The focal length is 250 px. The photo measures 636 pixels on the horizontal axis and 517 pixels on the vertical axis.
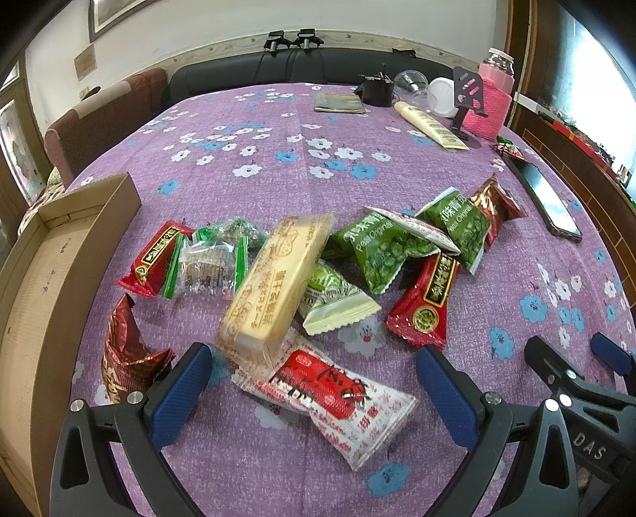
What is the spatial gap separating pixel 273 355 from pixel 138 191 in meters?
0.237

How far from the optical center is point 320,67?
94.6 centimetres

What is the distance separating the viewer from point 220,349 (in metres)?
0.113

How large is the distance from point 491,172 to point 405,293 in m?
0.244

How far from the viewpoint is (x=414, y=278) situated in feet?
0.449

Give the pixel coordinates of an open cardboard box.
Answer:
[59,278]

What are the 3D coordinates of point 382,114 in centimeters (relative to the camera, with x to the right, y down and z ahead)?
(11.2, -26.0, 32.5)

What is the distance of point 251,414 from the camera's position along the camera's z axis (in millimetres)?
95

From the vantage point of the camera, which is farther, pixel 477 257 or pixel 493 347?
pixel 477 257

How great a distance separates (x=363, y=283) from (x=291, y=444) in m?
0.089

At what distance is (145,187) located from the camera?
0.674 feet

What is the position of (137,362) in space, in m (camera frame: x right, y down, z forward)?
(-0.072, 0.036, 0.076)

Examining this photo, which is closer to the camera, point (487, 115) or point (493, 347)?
point (493, 347)

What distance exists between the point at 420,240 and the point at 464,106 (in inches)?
12.44

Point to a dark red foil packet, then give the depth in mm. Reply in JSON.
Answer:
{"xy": [123, 353], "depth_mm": 78}

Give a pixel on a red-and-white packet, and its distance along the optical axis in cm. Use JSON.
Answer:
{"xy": [329, 393], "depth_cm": 8.4}

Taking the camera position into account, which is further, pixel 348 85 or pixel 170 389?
pixel 348 85

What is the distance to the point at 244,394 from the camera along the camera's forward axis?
0.330ft

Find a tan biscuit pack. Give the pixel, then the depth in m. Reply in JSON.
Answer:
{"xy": [274, 286], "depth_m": 0.110}

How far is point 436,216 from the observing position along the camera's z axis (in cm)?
14.2

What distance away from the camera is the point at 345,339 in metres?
0.118
